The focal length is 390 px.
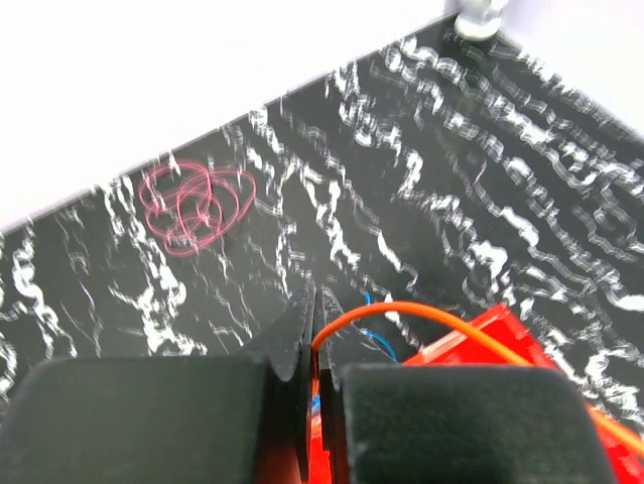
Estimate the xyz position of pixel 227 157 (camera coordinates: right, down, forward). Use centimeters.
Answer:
(-12.6, -11.2, 52.3)

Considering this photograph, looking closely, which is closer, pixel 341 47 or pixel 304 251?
pixel 304 251

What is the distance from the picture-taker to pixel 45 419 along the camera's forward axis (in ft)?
0.098

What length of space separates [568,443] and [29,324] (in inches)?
21.24

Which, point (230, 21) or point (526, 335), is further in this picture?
point (230, 21)

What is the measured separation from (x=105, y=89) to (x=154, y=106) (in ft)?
0.192

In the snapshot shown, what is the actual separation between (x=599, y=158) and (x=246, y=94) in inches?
17.85

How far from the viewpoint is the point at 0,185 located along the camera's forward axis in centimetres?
45.1

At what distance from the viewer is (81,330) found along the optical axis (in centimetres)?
42.7

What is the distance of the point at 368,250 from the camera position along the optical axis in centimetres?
43.9

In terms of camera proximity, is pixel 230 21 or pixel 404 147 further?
pixel 404 147

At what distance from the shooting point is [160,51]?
17.00 inches

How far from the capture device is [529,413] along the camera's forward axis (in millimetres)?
31

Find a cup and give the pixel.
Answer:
(481,11)

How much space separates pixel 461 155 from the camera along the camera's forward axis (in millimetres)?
489

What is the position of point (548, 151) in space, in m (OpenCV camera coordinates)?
(0.280, -0.111, 0.480)

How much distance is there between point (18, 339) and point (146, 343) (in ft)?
0.491

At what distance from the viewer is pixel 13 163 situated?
0.440 metres

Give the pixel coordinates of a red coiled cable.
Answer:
(197,207)

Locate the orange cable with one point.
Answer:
(423,314)
